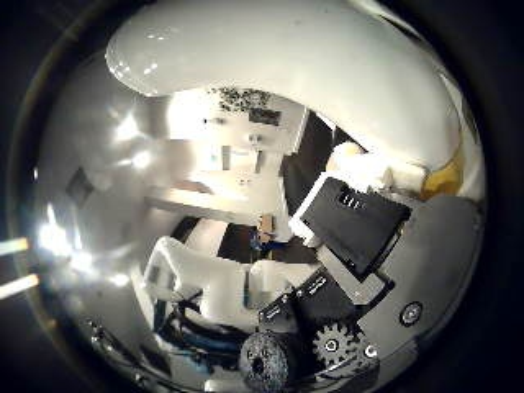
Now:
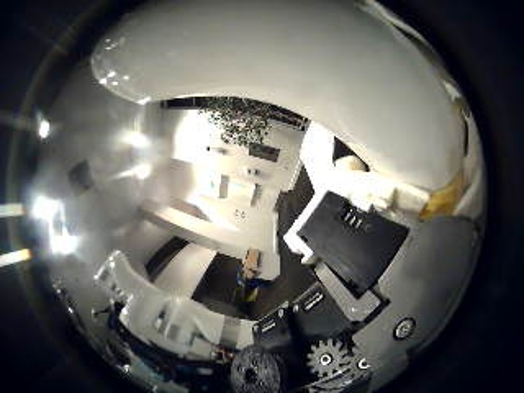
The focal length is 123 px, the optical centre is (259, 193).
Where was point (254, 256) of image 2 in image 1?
[268, 221]
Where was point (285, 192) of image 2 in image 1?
[289, 155]
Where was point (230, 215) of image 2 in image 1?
[235, 185]
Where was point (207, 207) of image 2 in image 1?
[211, 181]
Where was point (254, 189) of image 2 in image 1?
[257, 155]
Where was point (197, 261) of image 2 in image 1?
[211, 235]
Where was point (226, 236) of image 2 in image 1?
[237, 206]
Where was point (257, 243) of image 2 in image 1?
[268, 207]
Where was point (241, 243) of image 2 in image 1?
[252, 210]
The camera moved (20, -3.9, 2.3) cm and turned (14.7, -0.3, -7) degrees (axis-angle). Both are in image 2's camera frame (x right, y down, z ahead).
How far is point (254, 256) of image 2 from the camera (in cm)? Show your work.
Same point in image 1: (268, 221)
Lens distortion: small
Without the rotation = (268, 221) rotated by (-14.7, 0.3, 7) degrees = (264, 258)
Parallax in x = 264 − 254 = 10 px
Pixels from centre = 264 − 259 = 5 px
Depth = (focal length × move right − pixels from centre × move ahead) ÷ parallax = (123 × 20 − 5 × 2.3) ÷ 10 = (2460 − 11.5) ÷ 10 = 2448.5 ÷ 10 = 244.8 cm
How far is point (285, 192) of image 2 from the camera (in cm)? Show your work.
Same point in image 1: (289, 155)
Lens distortion: small
Without the rotation = (289, 155) rotated by (-14.7, 0.3, 7) degrees = (291, 191)
Parallax in x = 291 − 285 = 6 px, too small to triangulate
Depth ≈ 347.0 cm
